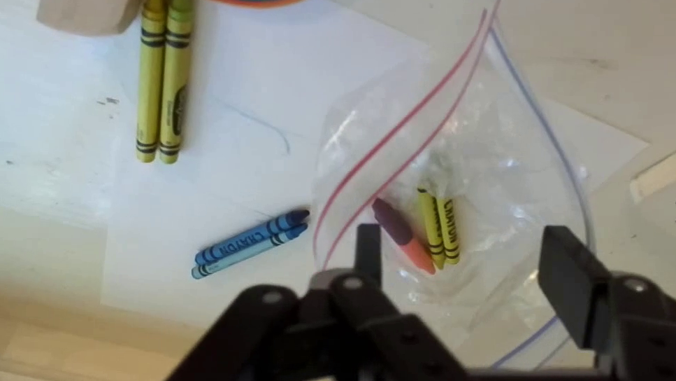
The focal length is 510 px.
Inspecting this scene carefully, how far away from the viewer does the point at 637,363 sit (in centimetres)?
8.5

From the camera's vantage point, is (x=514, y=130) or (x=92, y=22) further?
(x=514, y=130)

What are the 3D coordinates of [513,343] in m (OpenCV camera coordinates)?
(0.125, 0.109, 0.357)

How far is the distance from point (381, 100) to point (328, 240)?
10.3 centimetres

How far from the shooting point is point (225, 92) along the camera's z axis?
22.0cm

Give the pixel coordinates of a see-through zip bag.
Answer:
[502,156]

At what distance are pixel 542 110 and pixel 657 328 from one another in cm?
13.1

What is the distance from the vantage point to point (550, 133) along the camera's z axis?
21.7cm

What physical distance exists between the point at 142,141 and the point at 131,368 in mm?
246

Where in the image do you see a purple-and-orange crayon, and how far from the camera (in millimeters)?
(404, 234), 271 millimeters

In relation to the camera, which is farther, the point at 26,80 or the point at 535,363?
the point at 535,363

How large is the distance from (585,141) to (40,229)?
0.299 metres

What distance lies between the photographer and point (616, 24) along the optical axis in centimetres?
17.8

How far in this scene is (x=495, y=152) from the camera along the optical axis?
229mm

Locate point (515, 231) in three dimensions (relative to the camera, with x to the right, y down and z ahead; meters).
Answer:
(0.094, 0.022, 0.268)

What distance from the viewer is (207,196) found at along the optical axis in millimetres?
273

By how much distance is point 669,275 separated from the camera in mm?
283

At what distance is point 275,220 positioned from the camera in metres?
0.277
